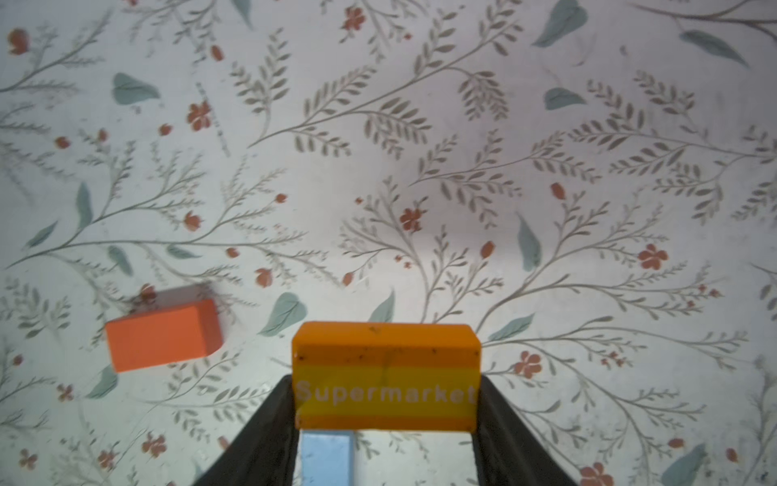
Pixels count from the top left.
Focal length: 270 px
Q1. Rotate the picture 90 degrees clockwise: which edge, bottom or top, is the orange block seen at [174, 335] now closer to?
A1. top

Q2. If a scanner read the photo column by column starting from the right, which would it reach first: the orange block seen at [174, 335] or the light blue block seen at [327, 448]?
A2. the light blue block

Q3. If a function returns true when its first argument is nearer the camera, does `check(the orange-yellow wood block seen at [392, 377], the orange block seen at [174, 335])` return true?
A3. yes

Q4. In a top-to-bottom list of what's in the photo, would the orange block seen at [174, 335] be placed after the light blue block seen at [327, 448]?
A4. no

